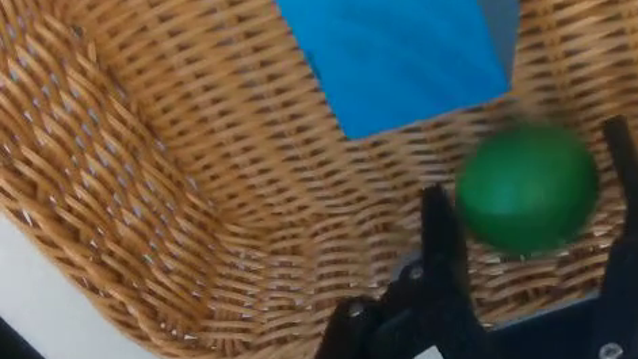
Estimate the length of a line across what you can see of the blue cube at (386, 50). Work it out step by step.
Real span ≈ 5.6 cm
Endpoints: (302, 50), (512, 50)
Apparent span = 512 − 302 = 210 px
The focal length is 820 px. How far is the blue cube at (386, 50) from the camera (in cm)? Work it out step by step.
Depth = focal length × real span ÷ apparent span = 820 × 5.6 ÷ 210 = 21.9 cm
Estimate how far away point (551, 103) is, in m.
0.283
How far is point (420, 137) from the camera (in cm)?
29.9
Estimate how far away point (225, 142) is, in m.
0.312
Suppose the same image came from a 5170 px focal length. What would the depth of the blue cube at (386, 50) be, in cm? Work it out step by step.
Depth = focal length × real span ÷ apparent span = 5170 × 5.6 ÷ 210 = 137.9 cm
